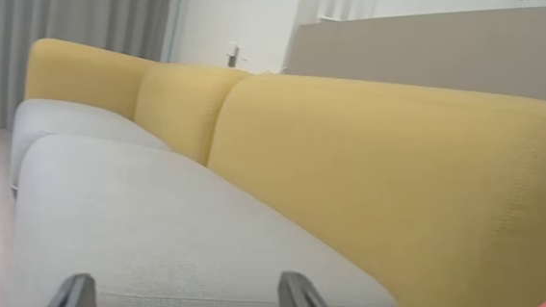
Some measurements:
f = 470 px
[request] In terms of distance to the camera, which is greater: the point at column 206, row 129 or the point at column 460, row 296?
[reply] The point at column 206, row 129
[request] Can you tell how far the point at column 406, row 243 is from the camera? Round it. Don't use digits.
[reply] Eighty-four centimetres
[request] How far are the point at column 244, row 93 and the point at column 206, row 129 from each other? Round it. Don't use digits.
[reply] Twenty-four centimetres
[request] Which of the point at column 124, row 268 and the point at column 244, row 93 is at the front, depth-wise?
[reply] The point at column 124, row 268
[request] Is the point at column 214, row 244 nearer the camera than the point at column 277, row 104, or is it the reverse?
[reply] The point at column 214, row 244
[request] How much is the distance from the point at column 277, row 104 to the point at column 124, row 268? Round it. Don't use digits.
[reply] Eighty-seven centimetres
